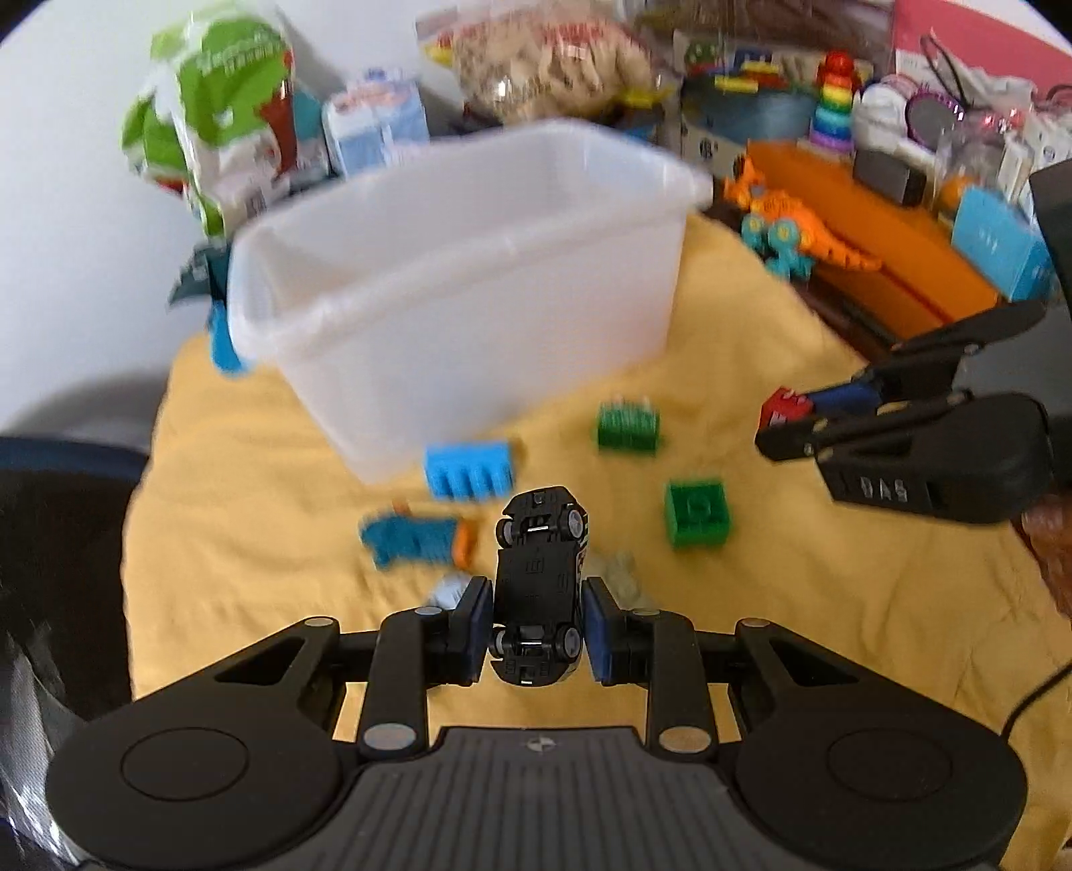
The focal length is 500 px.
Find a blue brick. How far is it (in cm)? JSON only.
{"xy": [478, 470], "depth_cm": 26.8}
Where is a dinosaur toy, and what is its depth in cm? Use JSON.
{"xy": [779, 225], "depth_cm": 37.3}
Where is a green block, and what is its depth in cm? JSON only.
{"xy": [697, 512], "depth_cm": 24.7}
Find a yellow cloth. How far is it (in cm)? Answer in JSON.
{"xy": [247, 512], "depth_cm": 29.1}
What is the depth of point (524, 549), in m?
0.146
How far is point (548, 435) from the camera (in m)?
0.303
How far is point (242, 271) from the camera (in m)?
0.231
